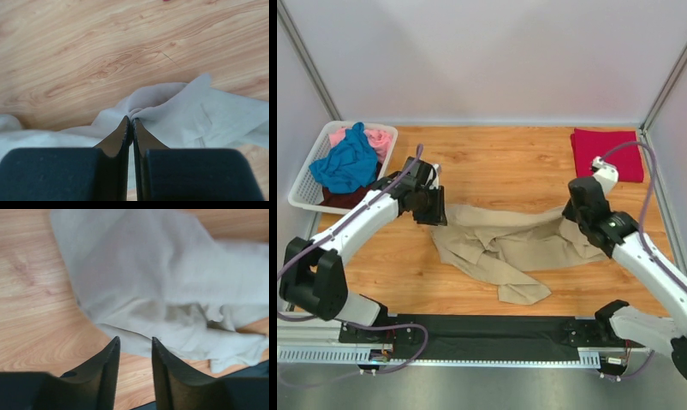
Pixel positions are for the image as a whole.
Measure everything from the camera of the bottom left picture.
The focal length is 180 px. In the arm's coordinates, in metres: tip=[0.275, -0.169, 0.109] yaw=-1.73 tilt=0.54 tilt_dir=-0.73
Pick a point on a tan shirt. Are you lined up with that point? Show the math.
Tan shirt: pixel (138, 276)
Where the gripper would land: (118, 312)
Gap right in the image ≈ 0.023 m
Gap up in the image ≈ 0.042 m
Image right, in the arm's axes = (cos(yaw), sin(yaw)) = (cos(-1.73), sin(-1.73)) = (-0.159, -0.987)
Image up, in the arm's axes = (-sin(yaw), cos(yaw)) = (0.987, -0.159)
Move = gap right × image right + gap up × image up = 0.023 × (-0.159, -0.987) + 0.042 × (0.987, -0.159) = (0.038, -0.029) m
Goal = tip + move = (0.275, -0.169) + (0.038, -0.029) = (0.313, -0.198) m
Length of the move = √(0.038² + (-0.029)²) = 0.048 m
Lined up (within 0.02 m)? 0.048 ≥ 0.02, so no
